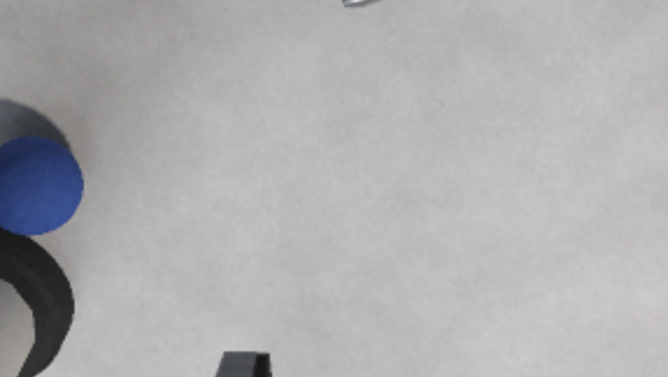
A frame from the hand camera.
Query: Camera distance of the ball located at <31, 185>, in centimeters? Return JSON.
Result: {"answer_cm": 45.0}
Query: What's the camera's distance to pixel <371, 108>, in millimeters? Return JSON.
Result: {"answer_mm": 458}
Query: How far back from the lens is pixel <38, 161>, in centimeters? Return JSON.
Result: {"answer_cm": 45.3}
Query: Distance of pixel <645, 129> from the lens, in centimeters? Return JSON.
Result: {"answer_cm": 45.0}
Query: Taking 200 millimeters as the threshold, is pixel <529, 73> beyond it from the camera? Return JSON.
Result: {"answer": true}
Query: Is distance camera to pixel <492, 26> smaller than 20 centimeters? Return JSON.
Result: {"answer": false}
